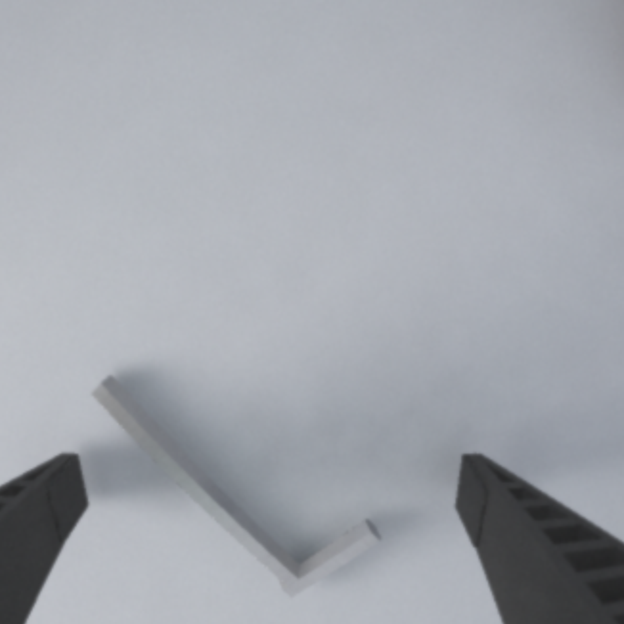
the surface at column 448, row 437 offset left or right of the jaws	4.8 centimetres right
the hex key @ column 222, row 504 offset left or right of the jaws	1.1 centimetres left
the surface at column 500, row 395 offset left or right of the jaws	6.1 centimetres right
